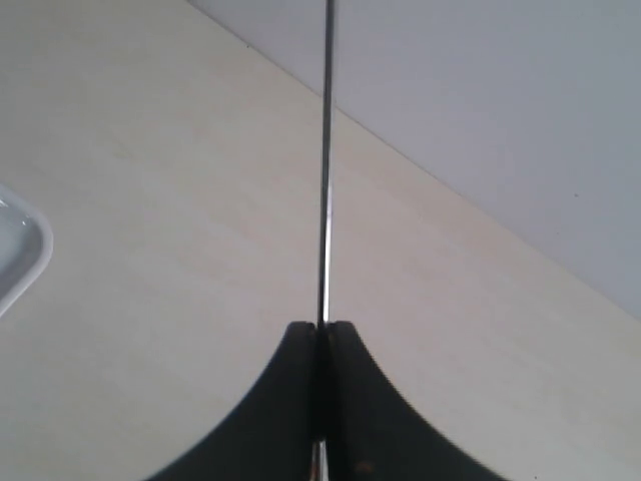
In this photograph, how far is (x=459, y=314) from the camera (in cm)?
42.4

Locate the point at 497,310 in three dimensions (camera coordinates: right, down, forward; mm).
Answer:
(159, 80, 441)

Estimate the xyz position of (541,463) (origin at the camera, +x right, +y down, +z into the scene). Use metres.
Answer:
(0.177, 0.193, 0.397)

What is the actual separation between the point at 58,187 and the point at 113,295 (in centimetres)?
8.4

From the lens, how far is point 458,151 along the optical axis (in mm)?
433

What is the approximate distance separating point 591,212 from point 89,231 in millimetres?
390

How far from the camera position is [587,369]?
0.453 metres

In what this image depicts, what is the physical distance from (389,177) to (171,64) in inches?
8.34

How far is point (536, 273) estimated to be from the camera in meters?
0.476

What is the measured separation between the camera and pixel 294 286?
37.9 centimetres

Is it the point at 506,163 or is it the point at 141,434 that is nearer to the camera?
the point at 141,434

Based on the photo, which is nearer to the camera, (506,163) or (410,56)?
(410,56)

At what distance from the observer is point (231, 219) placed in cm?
37.9

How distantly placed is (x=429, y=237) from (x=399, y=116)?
11.1 centimetres

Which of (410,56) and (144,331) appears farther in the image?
(410,56)

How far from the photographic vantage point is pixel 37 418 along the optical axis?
286mm

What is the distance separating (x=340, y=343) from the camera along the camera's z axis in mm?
102
